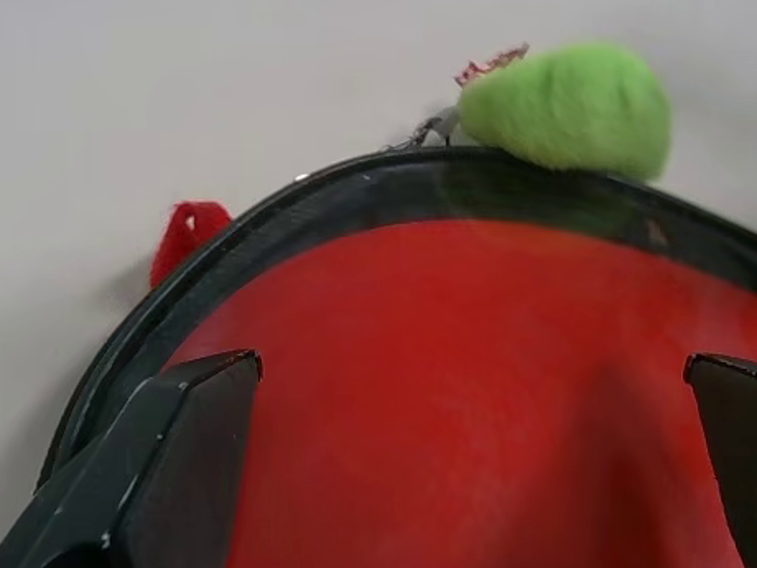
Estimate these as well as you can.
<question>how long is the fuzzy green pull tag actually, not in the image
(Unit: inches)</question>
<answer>~2.0 inches</answer>
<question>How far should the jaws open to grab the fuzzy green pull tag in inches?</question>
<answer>~1.1 inches</answer>
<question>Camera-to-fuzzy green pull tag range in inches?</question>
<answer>~5.8 inches</answer>
